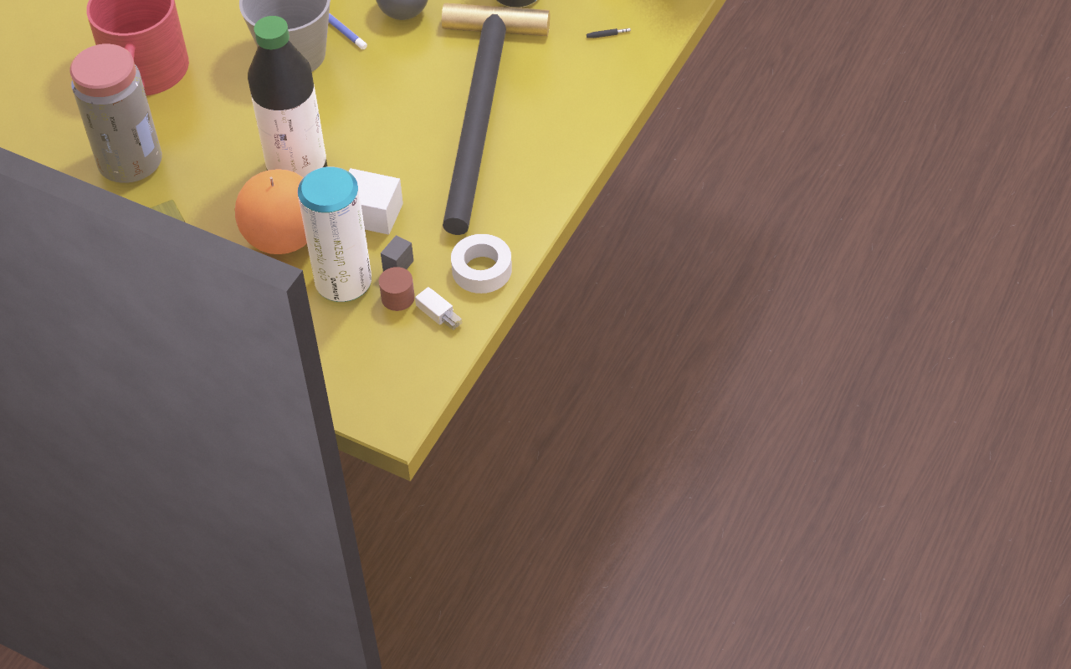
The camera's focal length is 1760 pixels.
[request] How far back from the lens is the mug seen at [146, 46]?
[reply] 175 centimetres.
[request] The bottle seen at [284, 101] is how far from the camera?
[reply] 162 centimetres.
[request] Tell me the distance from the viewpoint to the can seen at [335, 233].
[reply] 155 centimetres.
